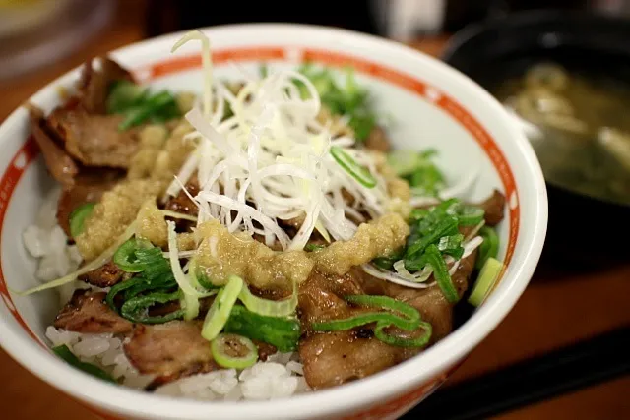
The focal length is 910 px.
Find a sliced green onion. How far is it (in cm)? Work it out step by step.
Location: (362, 322)
Endpoints: (311, 326), (417, 321)
Apparent size = sqrt((417 - 311)^2 + (326 - 321)^2) = 106 px
Physical size: about 2.7 cm
Depth = focal length * physical size / apparent size = 910 * 2.7 / 106 = 23.2 cm
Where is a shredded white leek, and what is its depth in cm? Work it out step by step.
Location: (274, 161)
Endpoints: (173, 49), (356, 226)
Apparent size = sqrt((356 - 173)^2 + (226 - 49)^2) = 255 px
Physical size: about 7.3 cm
Depth = focal length * physical size / apparent size = 910 * 7.3 / 255 = 26.1 cm
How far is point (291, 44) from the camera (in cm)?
32.4
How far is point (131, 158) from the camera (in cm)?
28.1
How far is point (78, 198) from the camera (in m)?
0.270
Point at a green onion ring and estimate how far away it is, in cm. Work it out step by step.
Location: (236, 346)
Endpoints: (210, 345), (257, 357)
Apparent size = sqrt((257 - 210)^2 + (357 - 345)^2) = 49 px
Physical size: about 1.2 cm
Depth = focal length * physical size / apparent size = 910 * 1.2 / 49 = 22.3 cm
